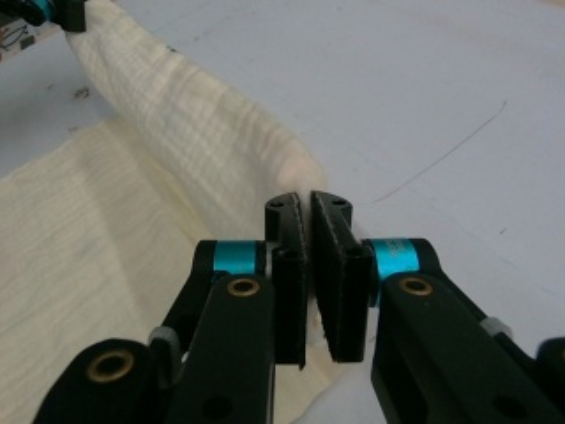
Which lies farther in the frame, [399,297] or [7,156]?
[7,156]

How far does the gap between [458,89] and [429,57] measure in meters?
0.04

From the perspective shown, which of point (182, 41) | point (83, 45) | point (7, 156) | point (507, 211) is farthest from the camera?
point (182, 41)

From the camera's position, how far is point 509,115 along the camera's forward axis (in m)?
0.24

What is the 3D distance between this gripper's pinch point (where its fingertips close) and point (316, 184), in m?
0.03

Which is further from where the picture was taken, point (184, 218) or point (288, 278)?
point (184, 218)

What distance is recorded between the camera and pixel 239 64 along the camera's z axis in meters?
0.34

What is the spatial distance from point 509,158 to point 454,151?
0.03 m

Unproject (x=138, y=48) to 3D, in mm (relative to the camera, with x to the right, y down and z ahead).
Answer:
(-88, -100, 230)

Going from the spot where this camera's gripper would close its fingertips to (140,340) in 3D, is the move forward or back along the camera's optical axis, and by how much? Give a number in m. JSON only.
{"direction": "forward", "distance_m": 0.093}

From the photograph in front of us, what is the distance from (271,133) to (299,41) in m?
0.23

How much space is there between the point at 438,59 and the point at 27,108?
39.3 cm

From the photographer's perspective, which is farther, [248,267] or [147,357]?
[248,267]

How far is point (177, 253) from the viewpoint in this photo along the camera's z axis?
235 millimetres

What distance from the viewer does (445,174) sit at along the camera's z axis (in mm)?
230

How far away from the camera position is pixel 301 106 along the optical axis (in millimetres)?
292

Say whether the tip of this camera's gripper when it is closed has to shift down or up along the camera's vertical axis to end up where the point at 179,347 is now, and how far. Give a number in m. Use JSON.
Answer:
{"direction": "down", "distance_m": 0.017}

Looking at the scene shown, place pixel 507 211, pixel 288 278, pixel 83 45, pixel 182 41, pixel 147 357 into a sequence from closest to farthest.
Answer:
1. pixel 147 357
2. pixel 288 278
3. pixel 507 211
4. pixel 83 45
5. pixel 182 41

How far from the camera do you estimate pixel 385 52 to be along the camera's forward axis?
12.26 inches

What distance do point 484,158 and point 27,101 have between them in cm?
43.0

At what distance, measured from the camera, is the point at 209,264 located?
82 millimetres

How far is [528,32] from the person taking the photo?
289mm

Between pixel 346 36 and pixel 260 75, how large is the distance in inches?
3.27

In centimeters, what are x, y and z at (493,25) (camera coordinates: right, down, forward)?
(16.2, -14.4, 30.2)

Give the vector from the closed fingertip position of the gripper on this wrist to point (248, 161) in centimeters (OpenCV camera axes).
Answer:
(-1.8, -2.7, 4.3)

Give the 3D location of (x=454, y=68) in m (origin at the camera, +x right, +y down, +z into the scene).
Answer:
(0.124, -0.104, 0.282)

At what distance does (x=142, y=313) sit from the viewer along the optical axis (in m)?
0.21
